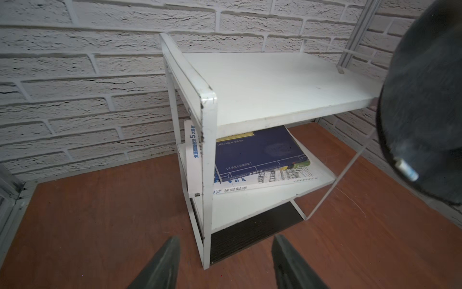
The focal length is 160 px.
If this photo were rotated 180 degrees, which would then sit nearer the top edge, the blue book seen at (257, 152) or the white bookshelf seen at (246, 91)? Answer: The blue book
Is the white book seen at (304, 174) farther from the right or left edge of the photo? Answer: Left
Going from the bottom of the image toward the top, which do you get to later: the white bookshelf seen at (246, 91) or the white book seen at (304, 174)? Answer: The white bookshelf
